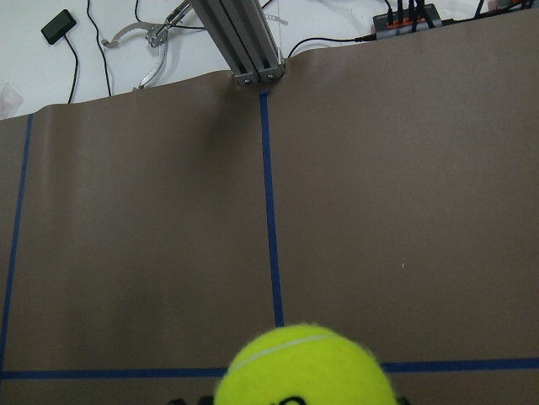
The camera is 0.456 metres above the work surface.
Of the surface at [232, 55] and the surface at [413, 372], the surface at [413, 372] is lower.
